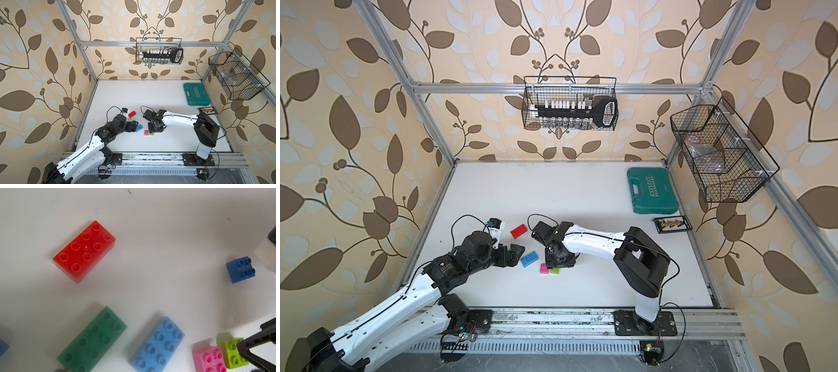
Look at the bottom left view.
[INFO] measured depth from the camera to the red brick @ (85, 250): 8.0 inches.
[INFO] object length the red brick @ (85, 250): 2.6 inches.
